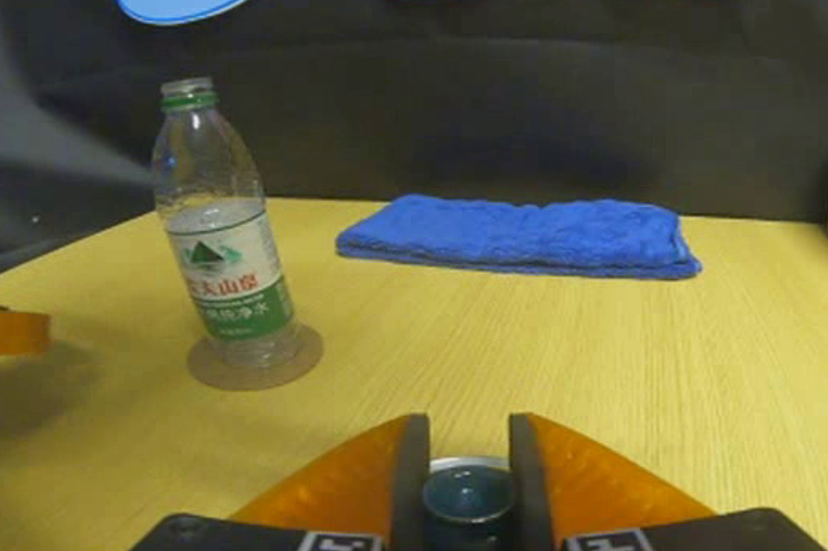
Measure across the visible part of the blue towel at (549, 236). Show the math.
True span ≈ 36.4 cm
Endpoints: (346, 229), (683, 241)
Span in pixels = √((683 − 346)² + (241 − 229)²) = 337 px
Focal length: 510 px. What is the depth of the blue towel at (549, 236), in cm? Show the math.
Depth = focal length × true span ÷ span in pixels = 510 × 36.4 ÷ 337 = 55.1 cm
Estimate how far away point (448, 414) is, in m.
0.29
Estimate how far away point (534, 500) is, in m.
0.09
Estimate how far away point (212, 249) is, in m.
0.28
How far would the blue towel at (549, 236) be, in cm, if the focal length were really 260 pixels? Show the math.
Depth = focal length × true span ÷ span in pixels = 260 × 36.4 ÷ 337 = 28.1 cm
